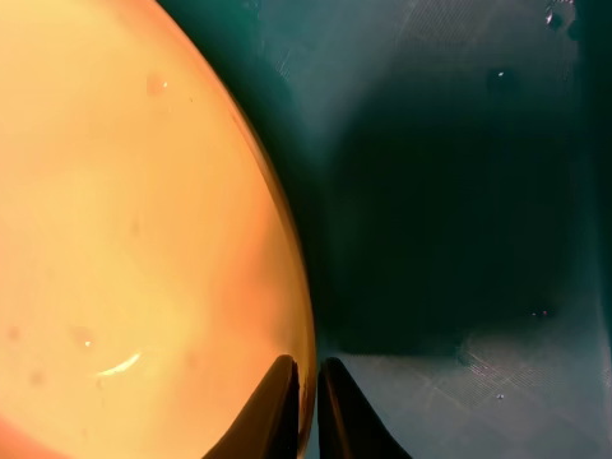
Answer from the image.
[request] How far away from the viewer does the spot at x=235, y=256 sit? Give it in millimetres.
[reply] 102 mm
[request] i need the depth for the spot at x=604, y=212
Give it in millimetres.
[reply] 79 mm
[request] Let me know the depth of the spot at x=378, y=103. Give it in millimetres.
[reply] 87 mm
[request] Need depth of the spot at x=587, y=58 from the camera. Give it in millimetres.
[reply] 74 mm
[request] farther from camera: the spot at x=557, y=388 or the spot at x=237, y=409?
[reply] the spot at x=237, y=409
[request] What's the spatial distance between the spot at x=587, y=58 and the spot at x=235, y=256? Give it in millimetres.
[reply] 83 mm
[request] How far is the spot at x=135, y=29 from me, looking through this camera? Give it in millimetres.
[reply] 97 mm
